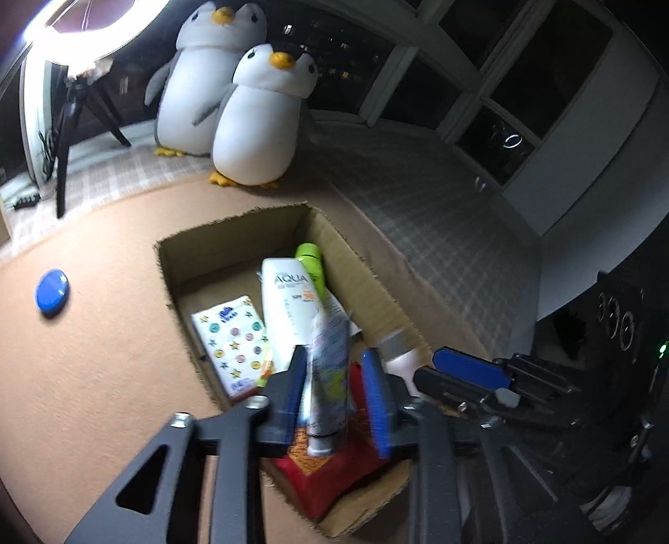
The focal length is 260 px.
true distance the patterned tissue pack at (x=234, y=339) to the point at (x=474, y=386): 172mm
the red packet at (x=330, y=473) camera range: 145mm
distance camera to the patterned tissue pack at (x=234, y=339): 187mm
